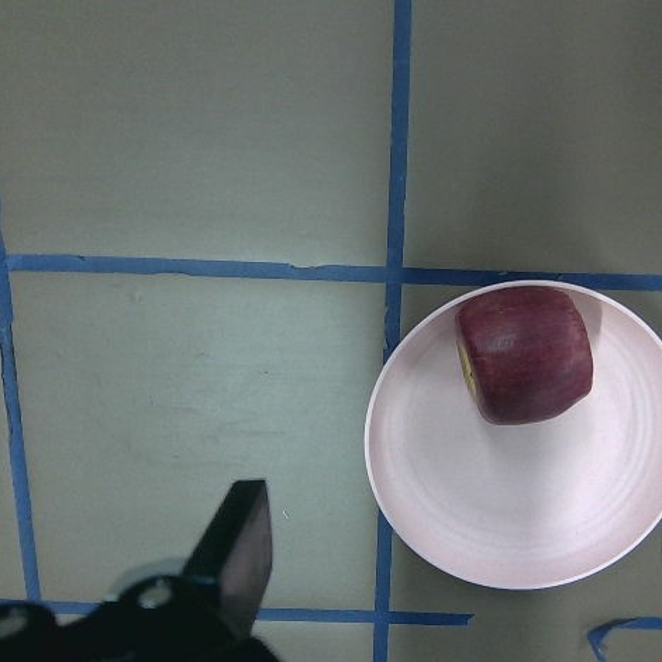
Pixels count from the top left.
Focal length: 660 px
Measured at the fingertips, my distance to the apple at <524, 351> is 0.18 m.
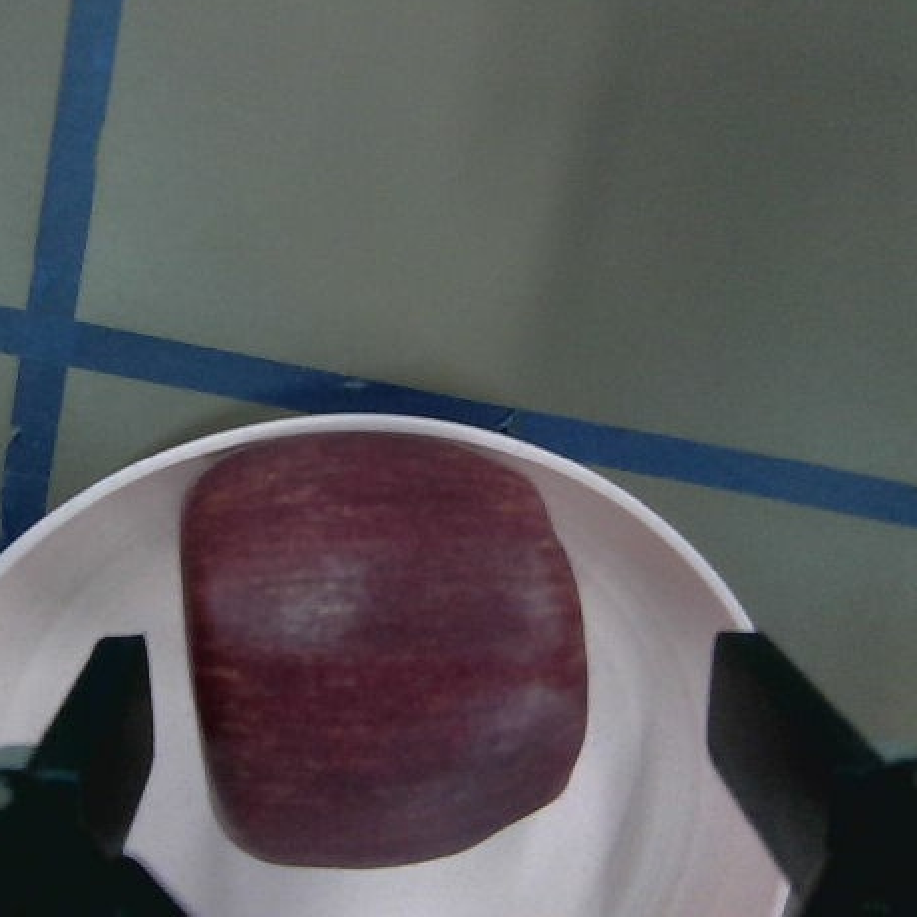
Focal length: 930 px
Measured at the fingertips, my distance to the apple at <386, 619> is 0.03 m.
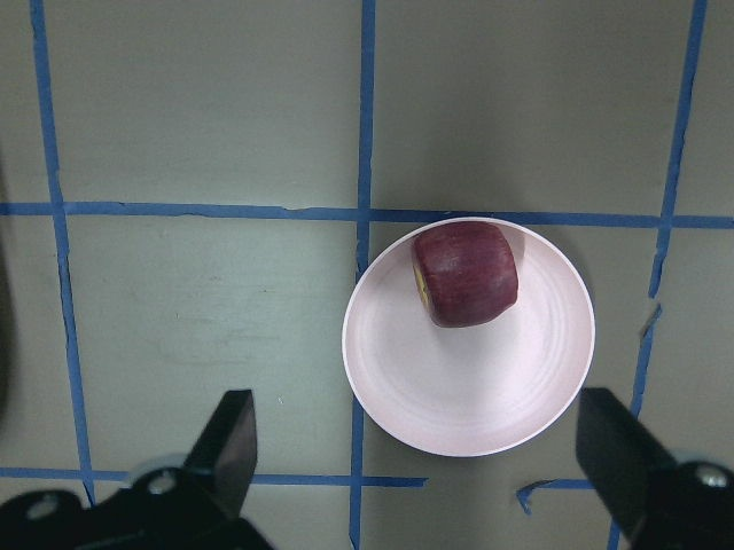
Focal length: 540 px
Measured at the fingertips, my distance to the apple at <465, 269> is 0.20 m.
